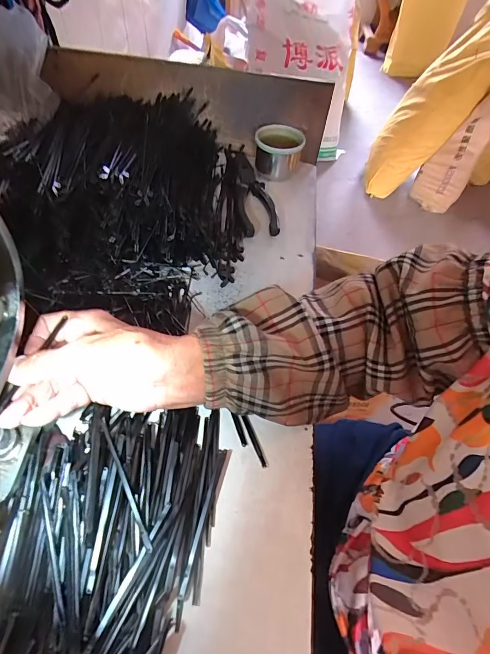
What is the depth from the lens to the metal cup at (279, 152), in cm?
52.9
